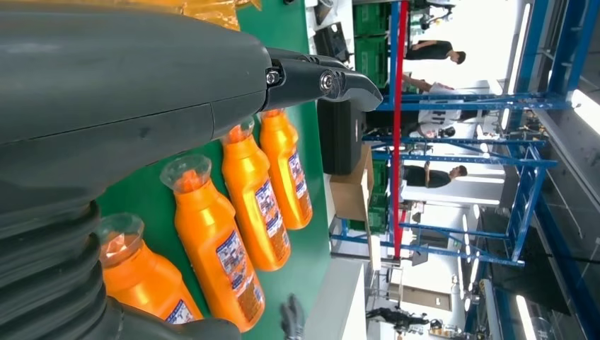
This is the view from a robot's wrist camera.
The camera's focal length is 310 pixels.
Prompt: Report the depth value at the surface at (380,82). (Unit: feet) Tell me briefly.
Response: Looks like 8.8 ft.

